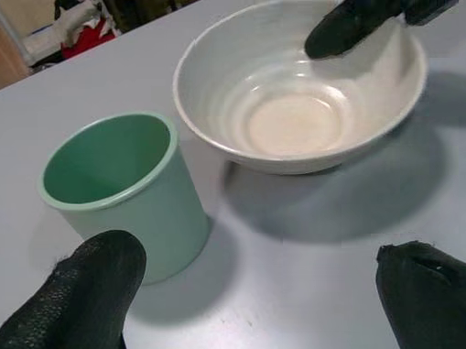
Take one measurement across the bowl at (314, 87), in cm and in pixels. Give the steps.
True span ≈ 15.0 cm
Opposite edges: (173, 87), (424, 87)
Span in pixels = 424 − 173 = 251 px
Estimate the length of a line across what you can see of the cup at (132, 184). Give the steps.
True span ≈ 10.4 cm
Opposite edges: (77, 133), (202, 251)
Span in pixels = √((202 − 77)² + (251 − 133)²) = 172 px
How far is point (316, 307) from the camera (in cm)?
19.7
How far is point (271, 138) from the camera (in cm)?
28.1
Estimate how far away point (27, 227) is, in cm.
28.4
